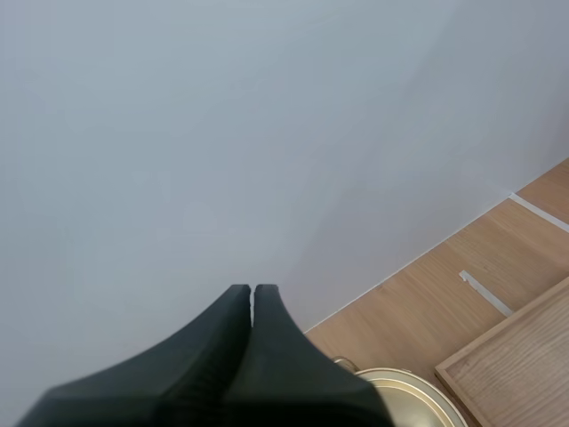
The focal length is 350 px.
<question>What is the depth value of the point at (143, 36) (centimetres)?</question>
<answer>22.6</answer>
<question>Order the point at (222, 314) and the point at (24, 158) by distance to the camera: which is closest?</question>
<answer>point at (222, 314)</answer>
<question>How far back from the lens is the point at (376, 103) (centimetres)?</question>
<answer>34.5</answer>
